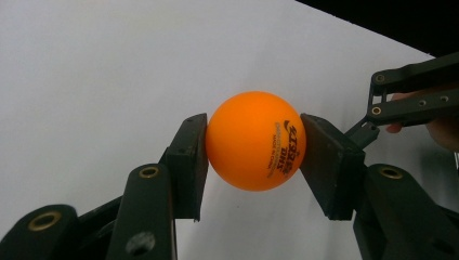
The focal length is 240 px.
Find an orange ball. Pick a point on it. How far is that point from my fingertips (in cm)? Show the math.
Where the fingertips would meet: pixel (250, 134), depth ≈ 11.2 cm
Orange ball: pixel (256, 133), depth ≈ 8.0 cm
Ahead = object depth − fingertip depth = 8.0 − 11.2 = -3.2 cm
Right of the fingertips ≈ -0.1 cm
Down from the fingertips ≈ -0.1 cm
Straight-line distance = √(ahead² + right² + down²) = √((-3.2)² + (-0.1)² + (-0.1)²) = 3.2 cm
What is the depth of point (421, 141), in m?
0.226
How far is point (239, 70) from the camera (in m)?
0.228
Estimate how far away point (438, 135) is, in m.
0.155
